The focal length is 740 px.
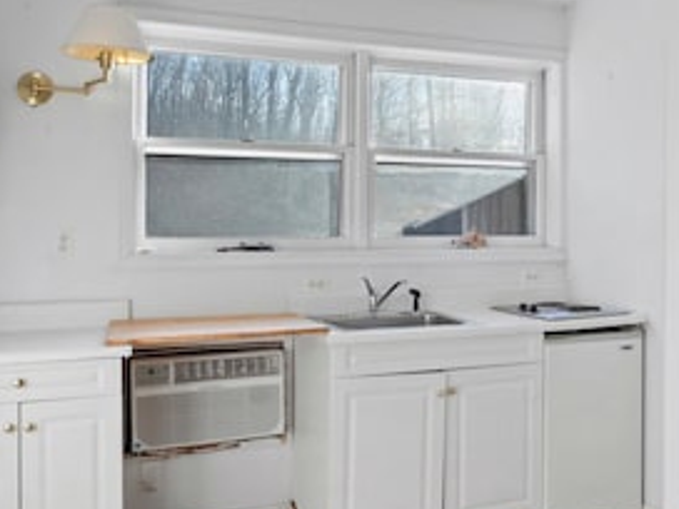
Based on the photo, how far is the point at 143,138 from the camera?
10.7 feet

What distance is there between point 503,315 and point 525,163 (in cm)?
95

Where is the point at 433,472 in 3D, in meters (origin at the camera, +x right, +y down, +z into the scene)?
(0.38, 0.86, 2.93)

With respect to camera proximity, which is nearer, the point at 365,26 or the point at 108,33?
the point at 108,33

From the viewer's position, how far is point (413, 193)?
3.66 metres

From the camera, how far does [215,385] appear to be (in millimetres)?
3156

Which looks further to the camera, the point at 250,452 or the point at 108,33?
the point at 250,452

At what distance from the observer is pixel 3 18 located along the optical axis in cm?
304

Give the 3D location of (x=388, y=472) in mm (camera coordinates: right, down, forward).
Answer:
(200, 841, 2881)

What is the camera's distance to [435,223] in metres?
3.70

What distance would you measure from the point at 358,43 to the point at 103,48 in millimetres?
1171

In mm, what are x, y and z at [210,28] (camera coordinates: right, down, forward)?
(-537, -973, 3233)

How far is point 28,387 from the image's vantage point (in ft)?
8.15

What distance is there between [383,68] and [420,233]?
2.72 feet

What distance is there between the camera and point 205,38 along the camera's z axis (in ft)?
10.9

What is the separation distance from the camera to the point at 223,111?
11.2ft

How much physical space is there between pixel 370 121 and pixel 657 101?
1.31m

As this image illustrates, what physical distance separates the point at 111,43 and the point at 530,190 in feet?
7.12

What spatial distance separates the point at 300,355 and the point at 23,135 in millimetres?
1417

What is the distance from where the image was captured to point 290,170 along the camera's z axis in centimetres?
349
